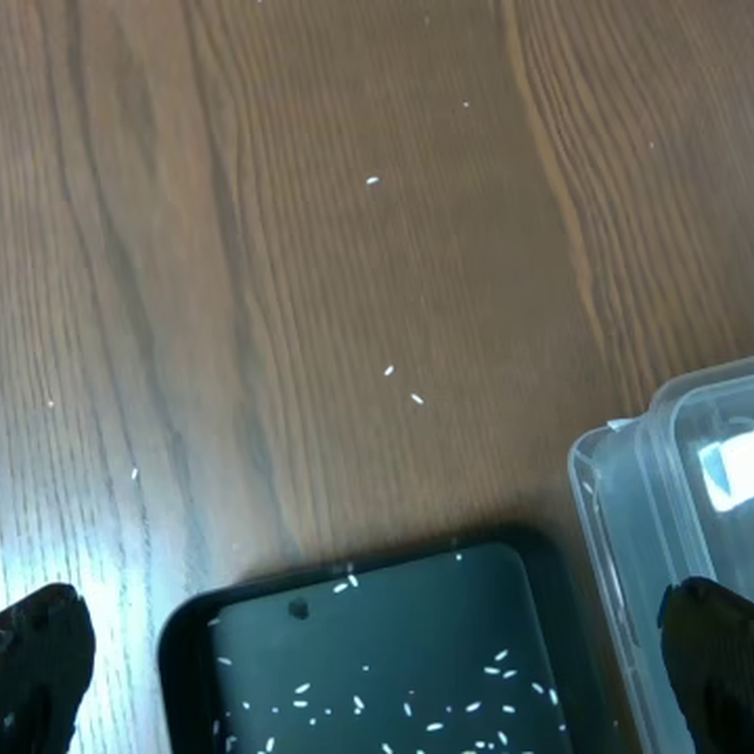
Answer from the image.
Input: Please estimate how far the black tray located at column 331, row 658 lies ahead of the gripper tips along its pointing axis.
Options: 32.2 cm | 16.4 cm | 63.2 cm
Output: 16.4 cm
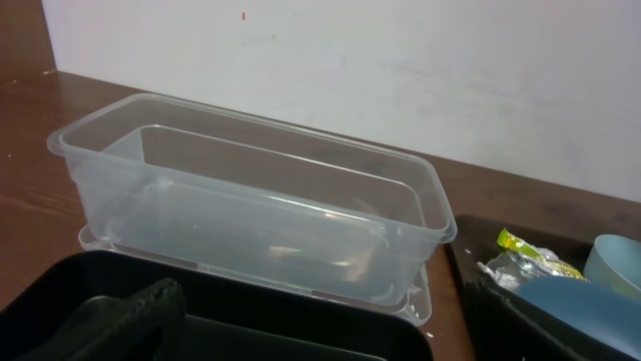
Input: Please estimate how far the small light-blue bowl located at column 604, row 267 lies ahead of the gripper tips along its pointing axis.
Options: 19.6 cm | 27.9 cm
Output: 19.6 cm
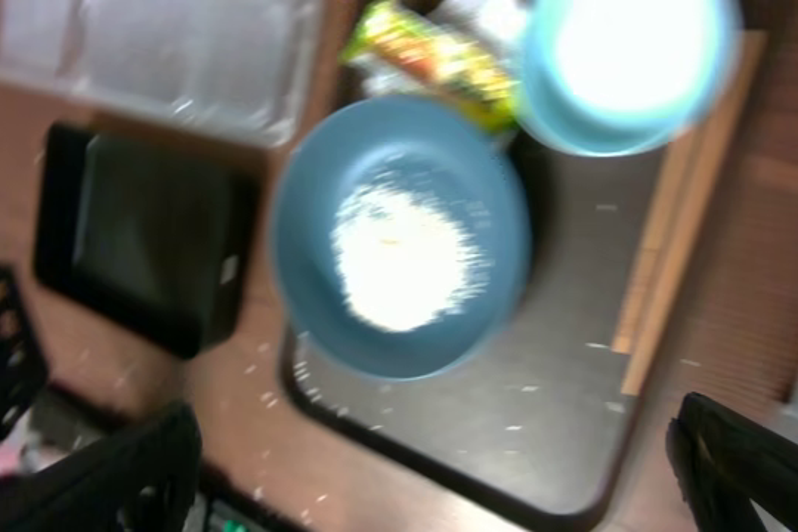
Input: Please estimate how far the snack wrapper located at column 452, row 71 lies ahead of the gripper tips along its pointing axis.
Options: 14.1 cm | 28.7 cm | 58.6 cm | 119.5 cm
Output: 28.7 cm
